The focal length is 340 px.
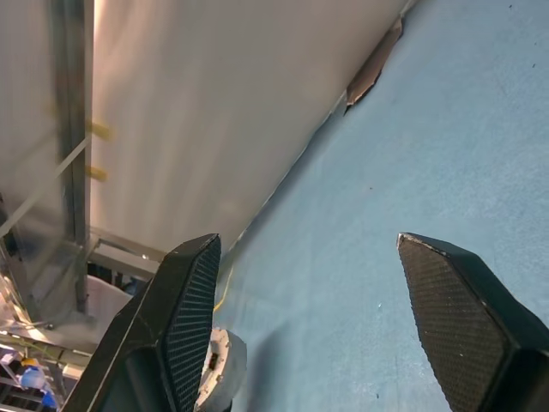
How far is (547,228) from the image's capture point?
0.522 ft

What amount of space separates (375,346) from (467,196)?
0.12 meters

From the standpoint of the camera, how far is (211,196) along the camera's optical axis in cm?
77.2

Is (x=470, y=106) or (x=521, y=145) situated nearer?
(x=521, y=145)

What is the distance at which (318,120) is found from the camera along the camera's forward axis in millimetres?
583

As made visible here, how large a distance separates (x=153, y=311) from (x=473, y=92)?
0.903 ft

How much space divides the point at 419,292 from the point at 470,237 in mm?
133

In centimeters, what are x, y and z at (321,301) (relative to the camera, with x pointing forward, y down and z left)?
(33.3, 9.4, -5.1)

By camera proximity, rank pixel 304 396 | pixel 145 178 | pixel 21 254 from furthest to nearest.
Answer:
pixel 145 178, pixel 21 254, pixel 304 396

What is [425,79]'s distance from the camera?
323 millimetres

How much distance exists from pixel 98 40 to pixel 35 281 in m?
0.55

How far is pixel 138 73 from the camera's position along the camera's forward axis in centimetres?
56.5

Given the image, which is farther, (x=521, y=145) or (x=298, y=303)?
(x=298, y=303)

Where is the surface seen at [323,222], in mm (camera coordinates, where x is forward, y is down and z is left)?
(412, 20, -66)

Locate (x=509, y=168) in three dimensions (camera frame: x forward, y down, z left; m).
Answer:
(0.193, -0.022, -0.138)

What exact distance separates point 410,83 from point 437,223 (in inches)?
7.38

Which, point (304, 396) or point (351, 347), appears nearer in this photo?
point (351, 347)

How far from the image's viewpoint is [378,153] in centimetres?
35.1

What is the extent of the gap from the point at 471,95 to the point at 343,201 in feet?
0.55

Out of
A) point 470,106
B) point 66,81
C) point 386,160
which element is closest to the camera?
point 470,106

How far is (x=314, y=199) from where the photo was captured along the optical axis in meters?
0.48

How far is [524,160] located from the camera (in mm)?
186

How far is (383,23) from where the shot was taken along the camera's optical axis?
1.491 ft
